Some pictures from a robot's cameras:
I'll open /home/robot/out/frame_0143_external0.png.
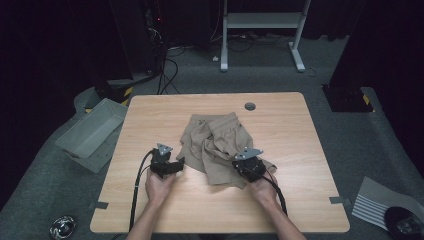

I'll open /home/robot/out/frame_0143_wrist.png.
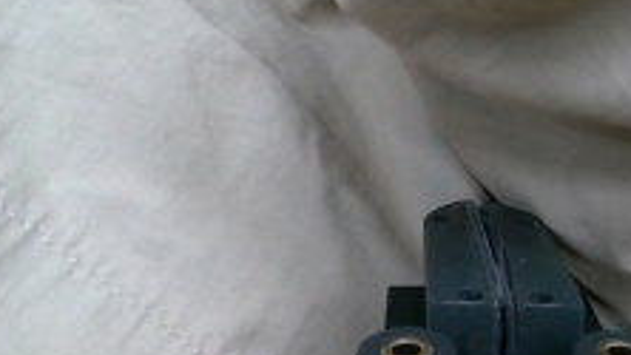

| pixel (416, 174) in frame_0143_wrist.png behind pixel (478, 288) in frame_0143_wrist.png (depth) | 2 inches |
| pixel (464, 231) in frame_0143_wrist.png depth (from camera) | 4 inches |
